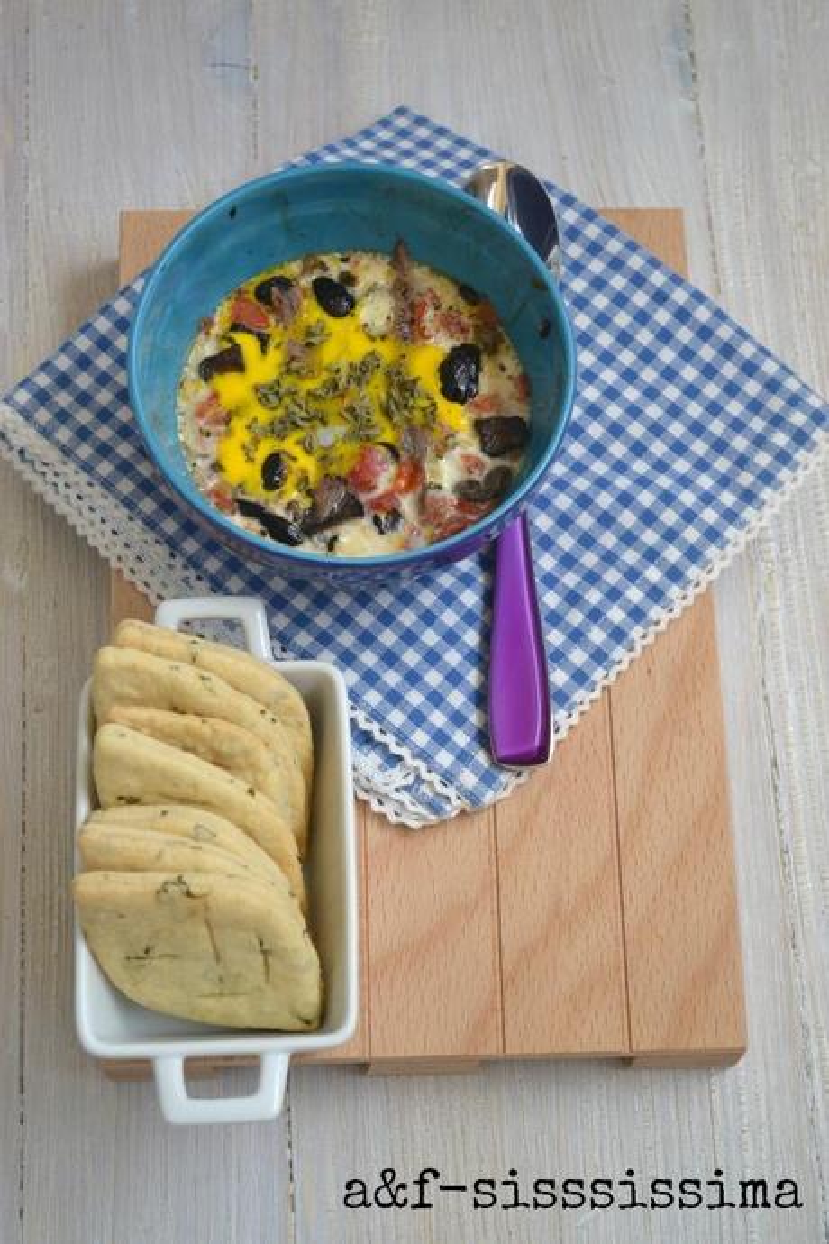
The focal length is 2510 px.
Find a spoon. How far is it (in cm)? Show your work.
Location: (512, 545)
Endpoints: (518, 166), (518, 767)
Apparent span = 767 - 166 = 601 px
Physical span ≈ 19.3 cm
Distance = focal length × physical span / apparent span = 2510 × 19.3 / 601 = 80.6 cm
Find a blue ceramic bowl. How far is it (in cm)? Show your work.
Location: (348, 228)
Endpoints: (136, 314), (568, 325)
Apparent span = √((568 - 136)² + (325 - 314)²) = 432 px
Physical span ≈ 13.9 cm
Distance = focal length × physical span / apparent span = 2510 × 13.9 / 432 = 80.8 cm
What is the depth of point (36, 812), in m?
0.84
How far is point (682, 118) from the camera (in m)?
0.94
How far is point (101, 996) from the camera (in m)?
0.73
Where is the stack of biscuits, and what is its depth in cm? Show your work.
Location: (200, 833)
Endpoints: (175, 631), (226, 1024)
Apparent span = √((226 - 175)² + (1024 - 631)²) = 396 px
Physical span ≈ 11.5 cm
Distance = focal length × physical span / apparent span = 2510 × 11.5 / 396 = 72.9 cm
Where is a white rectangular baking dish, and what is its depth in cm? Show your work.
Location: (323, 893)
Endpoints: (200, 1120), (258, 601)
Apparent span = √((258 - 200)² + (1120 - 601)²) = 522 px
Physical span ≈ 15.3 cm
Distance = focal length × physical span / apparent span = 2510 × 15.3 / 522 = 73.6 cm
